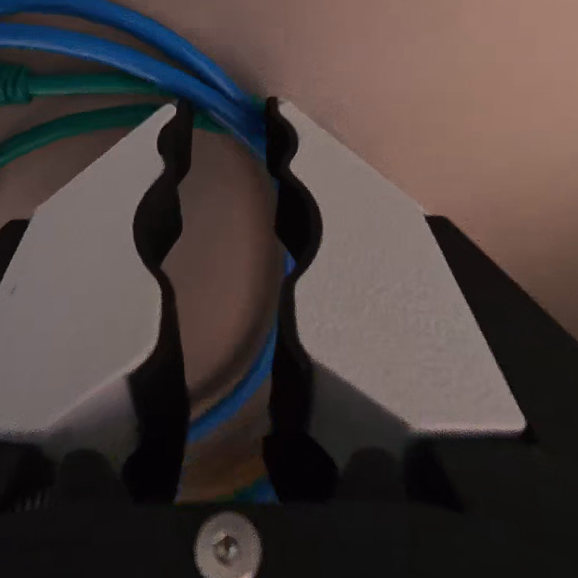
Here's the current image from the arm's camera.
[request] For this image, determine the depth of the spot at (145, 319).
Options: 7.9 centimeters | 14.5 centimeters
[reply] 7.9 centimeters
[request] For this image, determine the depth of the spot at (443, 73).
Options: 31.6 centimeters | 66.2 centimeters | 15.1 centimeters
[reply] 15.1 centimeters
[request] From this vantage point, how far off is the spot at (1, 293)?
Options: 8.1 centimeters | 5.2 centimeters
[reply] 8.1 centimeters
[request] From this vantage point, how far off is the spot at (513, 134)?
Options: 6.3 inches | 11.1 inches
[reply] 6.3 inches
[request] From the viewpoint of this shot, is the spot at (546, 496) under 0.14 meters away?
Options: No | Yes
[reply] Yes
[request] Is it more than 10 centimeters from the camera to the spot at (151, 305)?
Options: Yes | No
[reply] No
